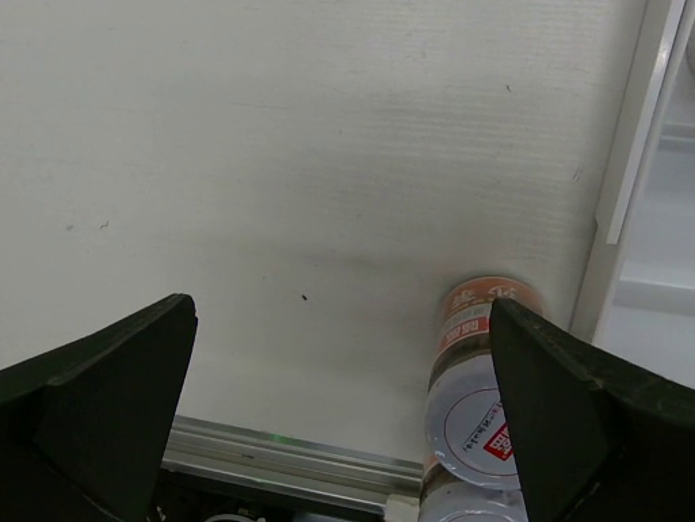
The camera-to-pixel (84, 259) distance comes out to 347mm.
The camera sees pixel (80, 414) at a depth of 93mm.
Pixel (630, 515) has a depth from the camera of 71mm.
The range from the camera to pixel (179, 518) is 412mm.
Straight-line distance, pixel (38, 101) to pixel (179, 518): 313mm.
